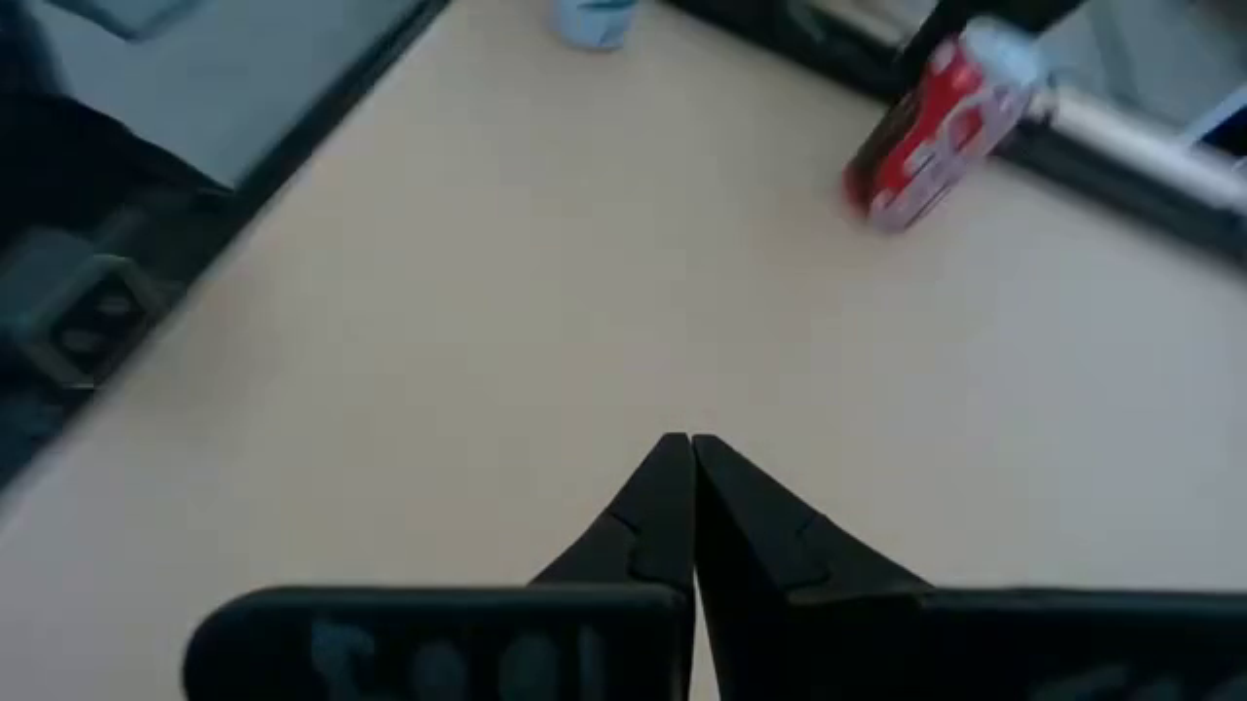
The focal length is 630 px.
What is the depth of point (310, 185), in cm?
33.5
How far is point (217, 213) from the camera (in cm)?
31.3
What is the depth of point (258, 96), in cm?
36.0
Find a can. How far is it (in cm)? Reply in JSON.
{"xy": [959, 113], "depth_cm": 36.2}
